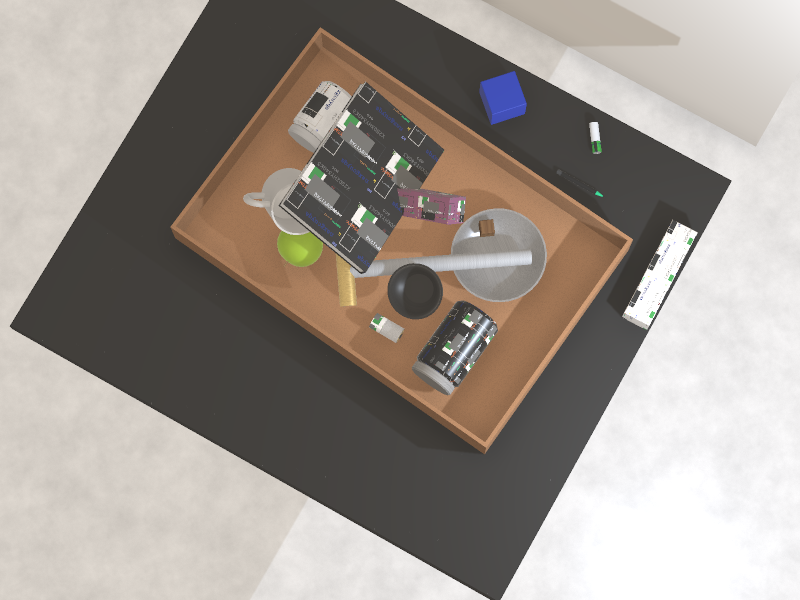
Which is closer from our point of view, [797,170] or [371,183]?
[371,183]

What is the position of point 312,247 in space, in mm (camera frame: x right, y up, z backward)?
(-136, 82, -3400)

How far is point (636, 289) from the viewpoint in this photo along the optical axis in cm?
341.3

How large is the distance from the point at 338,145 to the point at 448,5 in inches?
36.84

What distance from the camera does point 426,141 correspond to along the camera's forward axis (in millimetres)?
3422

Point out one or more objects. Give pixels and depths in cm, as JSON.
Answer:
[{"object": "hammer", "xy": [432, 262], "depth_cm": 339.2}, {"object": "box", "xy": [659, 274], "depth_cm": 341.8}]

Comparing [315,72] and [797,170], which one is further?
[797,170]

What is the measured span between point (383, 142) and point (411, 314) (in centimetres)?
27.1

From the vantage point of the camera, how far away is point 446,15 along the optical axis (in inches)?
165.32

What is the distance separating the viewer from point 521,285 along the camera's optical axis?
11.272ft

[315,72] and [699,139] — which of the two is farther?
[699,139]

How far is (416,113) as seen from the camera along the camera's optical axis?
3509 mm

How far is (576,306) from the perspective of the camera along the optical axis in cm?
344.4

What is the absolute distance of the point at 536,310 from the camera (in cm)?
344.3

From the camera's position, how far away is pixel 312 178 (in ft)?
10.89

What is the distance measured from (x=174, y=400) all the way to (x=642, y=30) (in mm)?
1123

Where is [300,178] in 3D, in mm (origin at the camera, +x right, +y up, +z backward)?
(-151, 185, -3311)

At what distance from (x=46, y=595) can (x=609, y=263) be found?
1.26 metres
